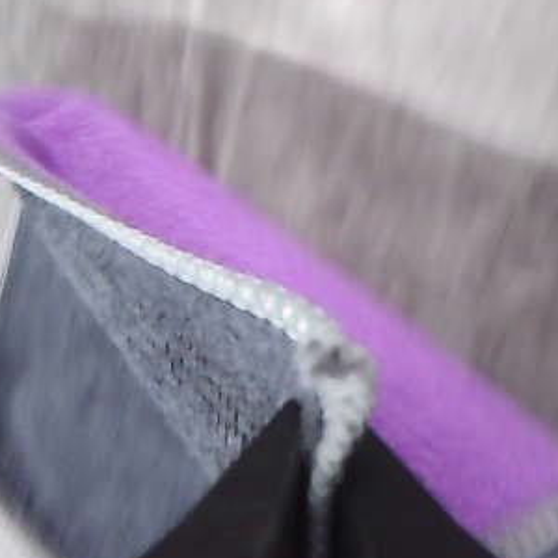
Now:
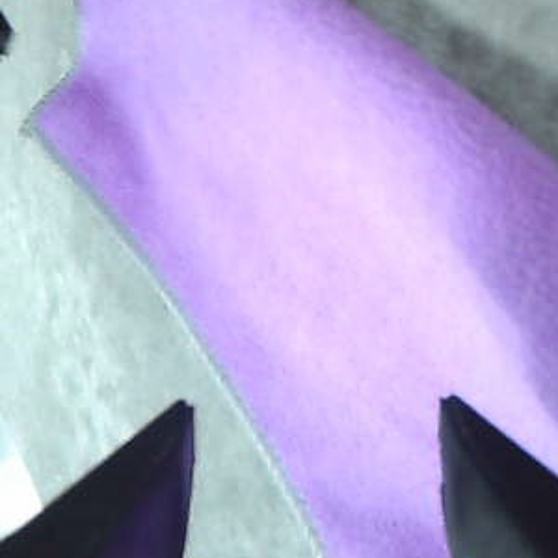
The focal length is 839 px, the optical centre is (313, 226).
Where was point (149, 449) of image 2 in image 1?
on the gripper
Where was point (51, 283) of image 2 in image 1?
out of view
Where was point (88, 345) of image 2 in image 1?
out of view
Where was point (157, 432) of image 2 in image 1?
on the gripper
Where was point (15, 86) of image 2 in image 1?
out of view
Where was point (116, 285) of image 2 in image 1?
out of view
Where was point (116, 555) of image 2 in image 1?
on the gripper
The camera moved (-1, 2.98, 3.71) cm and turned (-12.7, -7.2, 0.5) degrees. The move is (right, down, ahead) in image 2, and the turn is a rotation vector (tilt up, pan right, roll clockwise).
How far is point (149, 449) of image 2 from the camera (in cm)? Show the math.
Match in image 1: it moves with the camera, so can't triangulate
Estimated depth ~ 10.6 cm
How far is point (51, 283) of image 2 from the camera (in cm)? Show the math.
Match in image 1: out of view, so can't triangulate
Estimated depth ~ 41.9 cm
